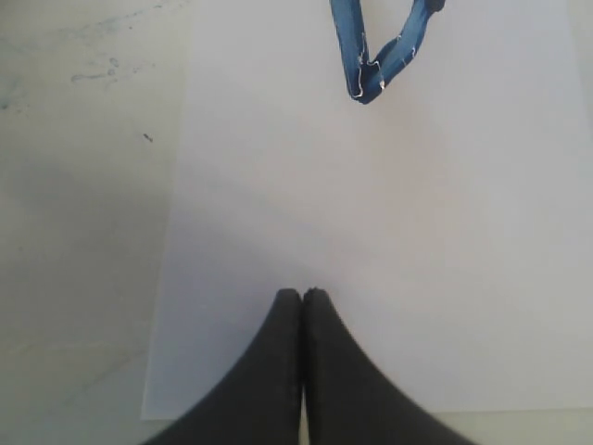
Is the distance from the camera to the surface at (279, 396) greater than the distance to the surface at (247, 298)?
no
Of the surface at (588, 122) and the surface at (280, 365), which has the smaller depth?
the surface at (280, 365)
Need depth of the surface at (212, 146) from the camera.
13.7 cm
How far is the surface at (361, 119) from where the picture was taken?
16.7 cm
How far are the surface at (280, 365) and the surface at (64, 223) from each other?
6.7 cm
